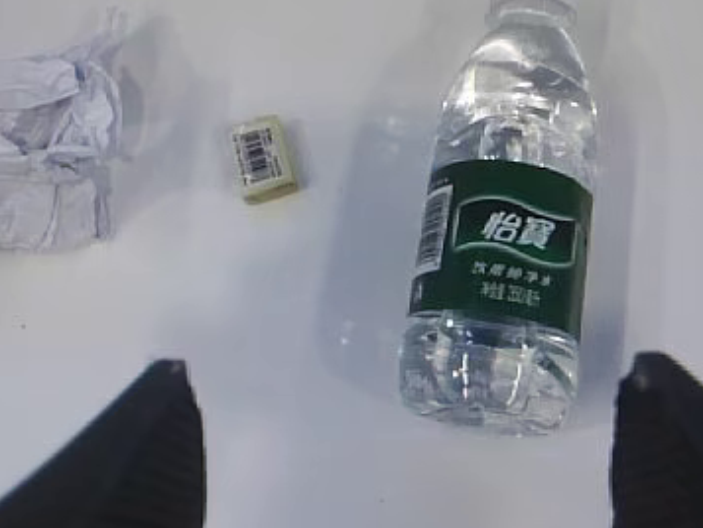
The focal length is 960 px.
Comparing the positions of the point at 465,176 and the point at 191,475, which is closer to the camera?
the point at 191,475

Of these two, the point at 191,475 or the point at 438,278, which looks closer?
the point at 191,475

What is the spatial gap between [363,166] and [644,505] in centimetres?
29.6

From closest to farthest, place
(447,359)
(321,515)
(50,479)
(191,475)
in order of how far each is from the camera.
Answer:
(50,479) → (191,475) → (447,359) → (321,515)

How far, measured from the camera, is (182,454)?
111 mm

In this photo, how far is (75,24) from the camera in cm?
43.6

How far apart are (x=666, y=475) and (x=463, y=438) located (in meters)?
0.260

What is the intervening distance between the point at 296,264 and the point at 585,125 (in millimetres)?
126

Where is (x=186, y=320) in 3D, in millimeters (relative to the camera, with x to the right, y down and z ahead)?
(-64, 22, 386)

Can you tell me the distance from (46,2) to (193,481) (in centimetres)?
37.5

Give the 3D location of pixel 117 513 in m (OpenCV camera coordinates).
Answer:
(-0.021, 0.022, 0.092)

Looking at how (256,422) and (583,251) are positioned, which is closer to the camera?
(583,251)

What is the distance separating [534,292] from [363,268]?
0.294 feet

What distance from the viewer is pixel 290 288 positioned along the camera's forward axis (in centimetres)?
38.2

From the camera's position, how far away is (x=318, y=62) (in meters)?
0.411

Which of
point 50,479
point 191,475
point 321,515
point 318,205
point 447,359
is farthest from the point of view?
point 318,205

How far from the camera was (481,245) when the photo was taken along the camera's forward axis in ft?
1.031

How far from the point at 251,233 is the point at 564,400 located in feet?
0.479

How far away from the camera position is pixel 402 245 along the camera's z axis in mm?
380

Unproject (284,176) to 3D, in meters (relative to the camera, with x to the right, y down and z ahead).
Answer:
(-0.027, -0.035, 0.384)

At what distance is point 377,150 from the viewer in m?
0.394

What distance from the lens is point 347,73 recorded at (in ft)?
1.335

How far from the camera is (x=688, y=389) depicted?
0.346 feet
